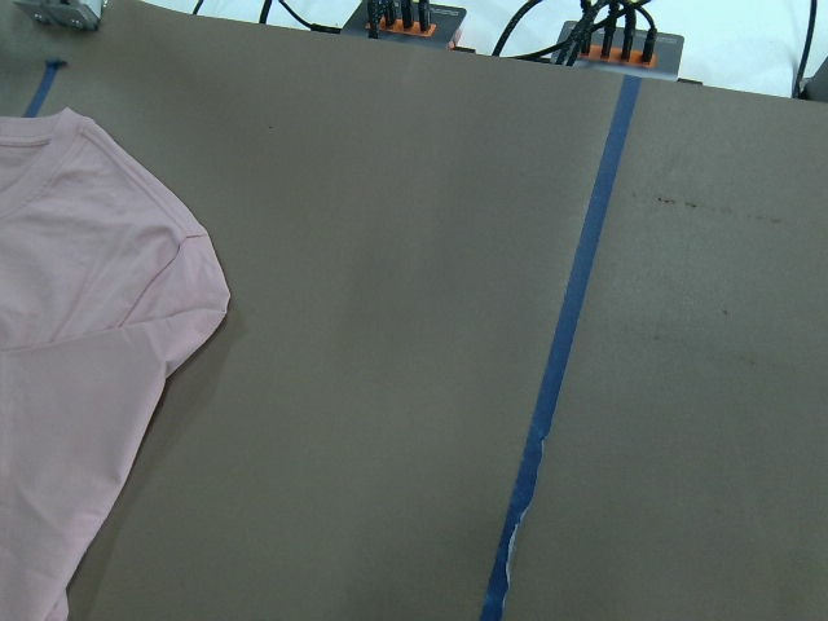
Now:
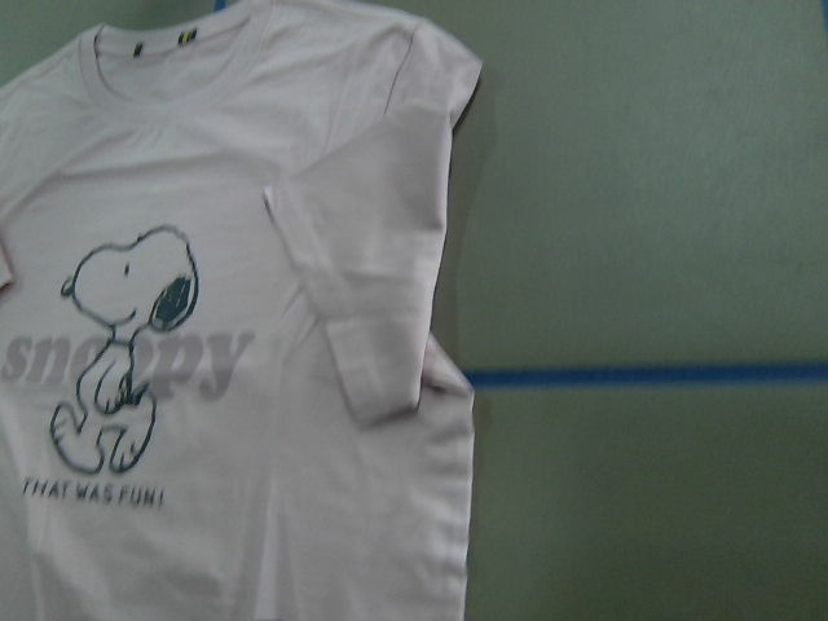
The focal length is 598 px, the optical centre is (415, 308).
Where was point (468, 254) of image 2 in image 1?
[134, 521]
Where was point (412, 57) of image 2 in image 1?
[172, 269]
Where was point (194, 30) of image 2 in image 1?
out of view
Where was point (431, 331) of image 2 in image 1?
[67, 592]
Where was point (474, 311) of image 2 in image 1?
[113, 588]
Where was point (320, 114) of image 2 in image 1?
[68, 289]
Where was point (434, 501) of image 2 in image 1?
out of view
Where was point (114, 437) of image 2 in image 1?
out of view
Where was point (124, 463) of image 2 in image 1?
out of view
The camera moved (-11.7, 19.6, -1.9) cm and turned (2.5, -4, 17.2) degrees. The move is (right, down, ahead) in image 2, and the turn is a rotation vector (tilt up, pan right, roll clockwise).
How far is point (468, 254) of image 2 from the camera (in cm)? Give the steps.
Match in image 1: (134, 521)
Lens distortion: small
With the camera's turn undone = (134, 521) rotated by (-2.5, 4, -17.2) degrees = (256, 612)
Disparity in y = 612 - 254 = 358 px
Pixels from centre = 612 - 308 = 304 px
Depth = (focal length · move down - pixels from centre · move ahead) / disparity = (598 · 19.6 - 304 · (-1.9)) / 358 = (11720.8 - (-577.6)) / 358 = 12298.4 / 358 = 34.4 cm
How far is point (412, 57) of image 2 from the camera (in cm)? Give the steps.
Match in image 1: (172, 269)
Lens distortion: small
With the camera's turn undone = (172, 269) rotated by (-2.5, 4, -17.2) degrees = (222, 361)
Disparity in y = 361 - 57 = 304 px
Pixels from centre = 361 - 308 = 53 px
Depth = (focal length · move down - pixels from centre · move ahead) / disparity = (598 · 19.6 - 53 · (-1.9)) / 304 = (11720.8 - (-100.7)) / 304 = 11821.5 / 304 = 38.9 cm
